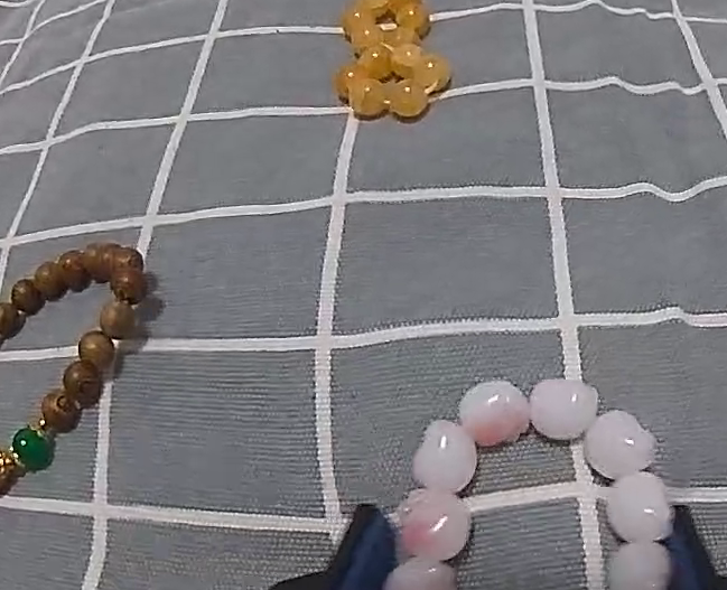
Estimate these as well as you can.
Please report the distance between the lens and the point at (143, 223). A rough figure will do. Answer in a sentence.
The range from the camera to the point at (143, 223) is 171 millimeters.

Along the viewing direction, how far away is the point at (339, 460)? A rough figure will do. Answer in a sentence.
The point at (339, 460) appears at a camera distance of 124 millimeters.

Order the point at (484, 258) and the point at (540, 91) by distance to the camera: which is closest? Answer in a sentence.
Out of the point at (484, 258) and the point at (540, 91), closest to the camera is the point at (484, 258).

